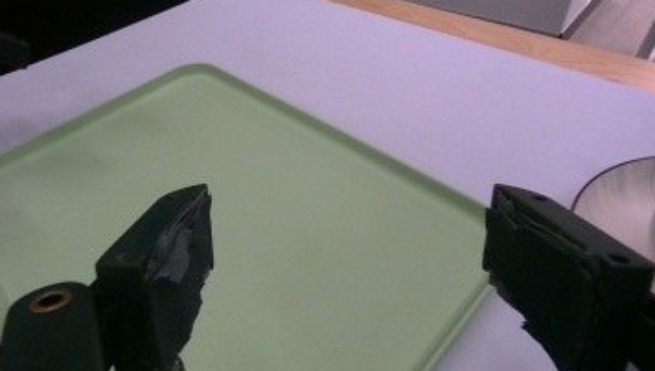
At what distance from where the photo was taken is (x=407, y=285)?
0.248m

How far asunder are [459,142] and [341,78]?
14.7 centimetres

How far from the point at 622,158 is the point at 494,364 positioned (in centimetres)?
20.6

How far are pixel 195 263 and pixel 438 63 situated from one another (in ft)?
1.318

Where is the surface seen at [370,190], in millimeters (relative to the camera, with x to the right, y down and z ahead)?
(32, 3, 304)

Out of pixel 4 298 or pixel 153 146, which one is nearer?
pixel 4 298

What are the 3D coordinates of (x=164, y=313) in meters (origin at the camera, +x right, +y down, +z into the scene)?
(-0.029, 0.023, 0.070)

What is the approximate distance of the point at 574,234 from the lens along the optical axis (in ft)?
0.245

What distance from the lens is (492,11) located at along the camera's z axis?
175.2cm

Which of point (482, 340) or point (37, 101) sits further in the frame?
point (37, 101)

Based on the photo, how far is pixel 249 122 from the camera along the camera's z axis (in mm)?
375

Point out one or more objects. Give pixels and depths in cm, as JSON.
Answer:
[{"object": "tray", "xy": [293, 204], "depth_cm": 30.1}]

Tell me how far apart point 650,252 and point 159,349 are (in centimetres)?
23.5

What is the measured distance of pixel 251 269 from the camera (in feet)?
0.866

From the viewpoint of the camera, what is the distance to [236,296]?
0.822 ft

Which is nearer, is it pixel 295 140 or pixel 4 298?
pixel 4 298

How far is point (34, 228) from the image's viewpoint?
300 mm

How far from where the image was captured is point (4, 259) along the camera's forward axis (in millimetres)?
281
